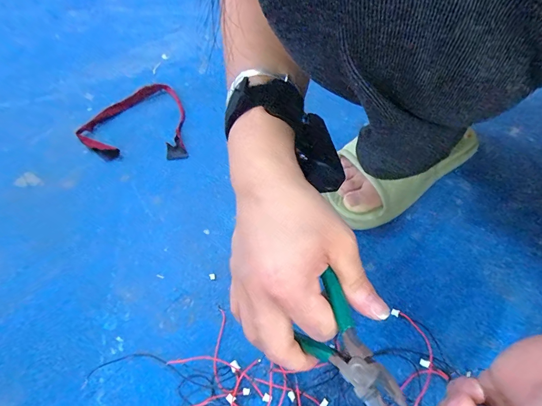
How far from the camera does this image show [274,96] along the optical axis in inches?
8.96

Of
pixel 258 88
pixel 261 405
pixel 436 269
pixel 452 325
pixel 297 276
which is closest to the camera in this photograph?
pixel 297 276

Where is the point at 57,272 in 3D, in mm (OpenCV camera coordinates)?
(-239, 78, 372)

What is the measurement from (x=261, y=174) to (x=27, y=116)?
1.778 ft

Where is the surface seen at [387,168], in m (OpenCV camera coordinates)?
(0.128, -0.038, 0.366)

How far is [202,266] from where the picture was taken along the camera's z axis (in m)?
0.372

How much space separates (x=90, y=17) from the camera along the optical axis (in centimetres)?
75.1

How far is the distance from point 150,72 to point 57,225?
13.17 inches

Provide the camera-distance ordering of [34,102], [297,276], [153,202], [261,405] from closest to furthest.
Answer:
[297,276] < [261,405] < [153,202] < [34,102]

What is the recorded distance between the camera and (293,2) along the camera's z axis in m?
0.265

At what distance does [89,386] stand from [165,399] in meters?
0.072

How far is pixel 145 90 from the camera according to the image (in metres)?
0.563

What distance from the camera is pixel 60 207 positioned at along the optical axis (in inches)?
16.72

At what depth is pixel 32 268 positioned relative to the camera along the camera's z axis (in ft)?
1.217

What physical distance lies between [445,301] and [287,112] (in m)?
0.258

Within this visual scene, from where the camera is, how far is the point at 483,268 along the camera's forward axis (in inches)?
14.26

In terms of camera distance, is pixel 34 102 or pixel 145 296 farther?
pixel 34 102

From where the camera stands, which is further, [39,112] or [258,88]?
[39,112]

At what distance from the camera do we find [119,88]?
22.20 inches

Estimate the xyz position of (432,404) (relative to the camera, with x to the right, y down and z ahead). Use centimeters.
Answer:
(13.8, 17.2, 28.3)

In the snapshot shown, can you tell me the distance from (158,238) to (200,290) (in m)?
0.092

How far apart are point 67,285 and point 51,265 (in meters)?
0.037

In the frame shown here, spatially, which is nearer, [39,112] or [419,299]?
[419,299]
